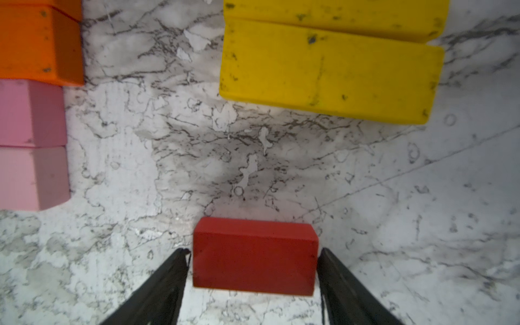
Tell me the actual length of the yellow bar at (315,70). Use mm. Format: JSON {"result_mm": 90}
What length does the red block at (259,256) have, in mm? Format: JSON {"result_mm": 60}
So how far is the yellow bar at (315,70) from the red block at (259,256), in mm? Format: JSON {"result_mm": 83}
